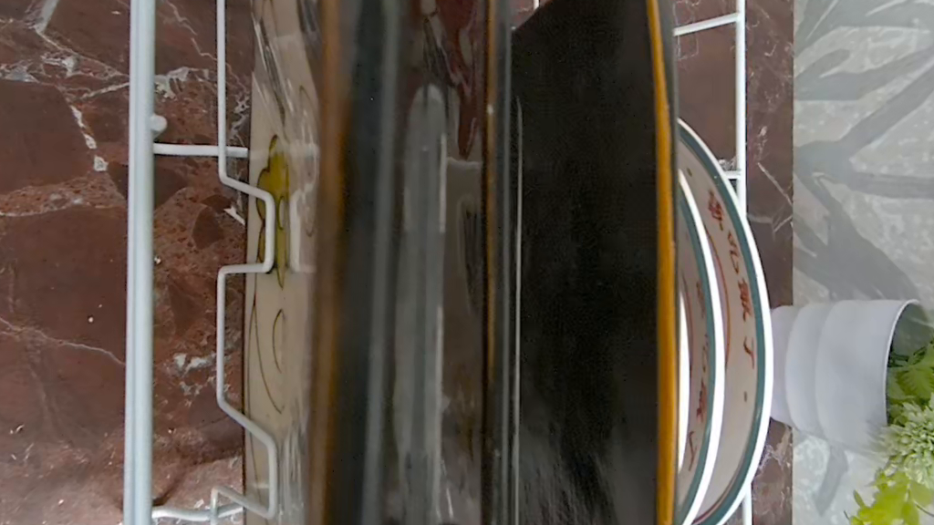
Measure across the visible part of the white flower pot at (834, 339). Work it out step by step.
Actual size ≈ 10.8 cm
Edges: (814, 435), (844, 302)
Size in pixels = √((844 − 814)² + (435 − 302)²) = 136 px
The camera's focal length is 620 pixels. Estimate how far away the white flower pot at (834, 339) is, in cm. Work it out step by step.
Depth = focal length × actual size / size in pixels = 620 × 10.8 / 136 = 49.2 cm
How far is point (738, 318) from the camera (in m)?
0.22
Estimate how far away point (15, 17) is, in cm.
24.6
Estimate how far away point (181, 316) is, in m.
0.28
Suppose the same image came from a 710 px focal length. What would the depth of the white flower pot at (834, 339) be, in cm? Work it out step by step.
Depth = focal length × actual size / size in pixels = 710 × 10.8 / 136 = 56.4 cm
